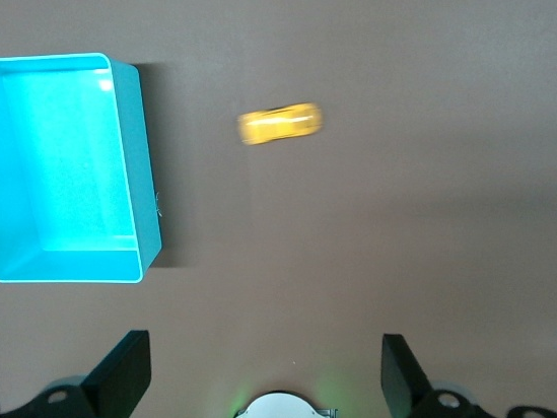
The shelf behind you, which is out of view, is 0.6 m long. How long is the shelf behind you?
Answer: The shelf behind me is 0.6 m long.
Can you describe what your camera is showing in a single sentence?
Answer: A bright blue open bin and a small yellow toy car sit on a plain grey-brown surface, with two black gripper fingers and a rounded white object at the bottom edge.
Let me know the depth of the empty bin at pixel (145, 193). I need it in cm. Digits only.
Answer: 62.6
Looking at this photo, what's the depth of the car at pixel (280, 124)? I need it in cm. Digits only.
Answer: 60.4
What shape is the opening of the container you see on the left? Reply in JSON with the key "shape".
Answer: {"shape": "rectangular"}
